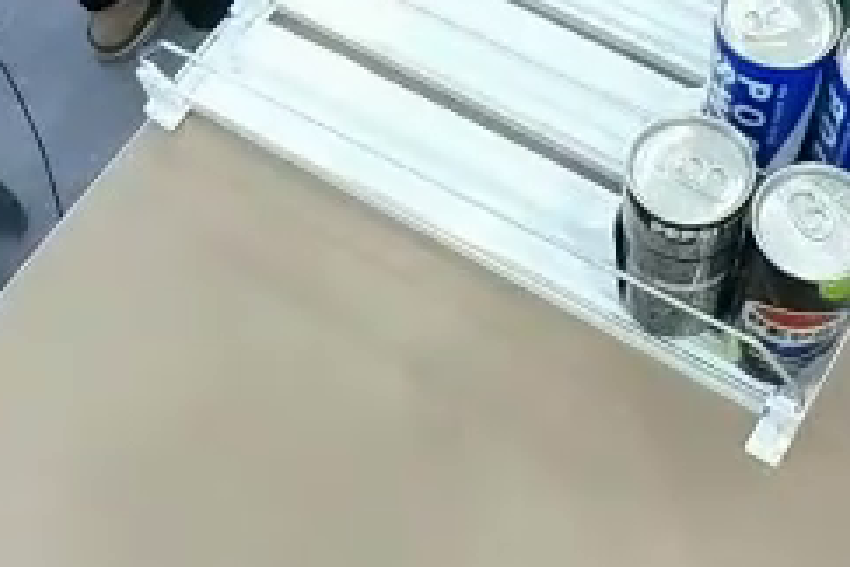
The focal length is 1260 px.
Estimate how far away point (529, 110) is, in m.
0.647
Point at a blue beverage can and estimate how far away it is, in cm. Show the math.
Position in the image: (781, 15)
Edge pixels: (716, 50), (818, 84)
Size in the image = sqrt((818 - 716)^2 + (84 - 50)^2) = 108 px
Physical size: about 4.5 cm
Distance = focal length * physical size / size in the image = 1260 * 4.5 / 108 = 52.5 cm
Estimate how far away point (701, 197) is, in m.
0.483
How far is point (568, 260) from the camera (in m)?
0.609
